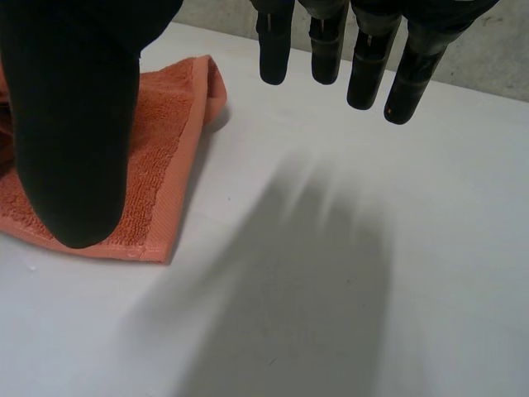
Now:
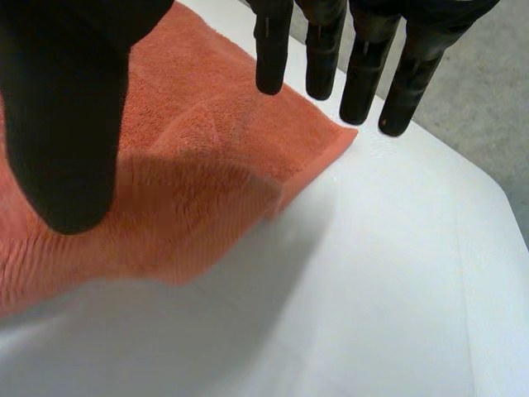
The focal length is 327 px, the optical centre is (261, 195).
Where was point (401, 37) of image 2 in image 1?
hidden
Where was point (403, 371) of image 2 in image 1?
out of view
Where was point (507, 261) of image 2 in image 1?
out of view
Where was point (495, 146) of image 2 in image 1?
out of view
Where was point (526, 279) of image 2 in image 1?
out of view
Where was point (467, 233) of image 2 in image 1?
out of view
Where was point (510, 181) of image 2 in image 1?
out of view
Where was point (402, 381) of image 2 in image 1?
out of view
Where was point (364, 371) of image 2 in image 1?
out of view
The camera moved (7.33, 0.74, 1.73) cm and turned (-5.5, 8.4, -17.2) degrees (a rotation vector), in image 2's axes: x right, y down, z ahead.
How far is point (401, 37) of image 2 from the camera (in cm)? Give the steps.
In image 1: hidden, so can't triangulate
Depth by eye ~ 54.1 cm
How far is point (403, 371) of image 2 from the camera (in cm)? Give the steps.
In image 1: out of view, so can't triangulate
Depth by eye ~ 19.5 cm
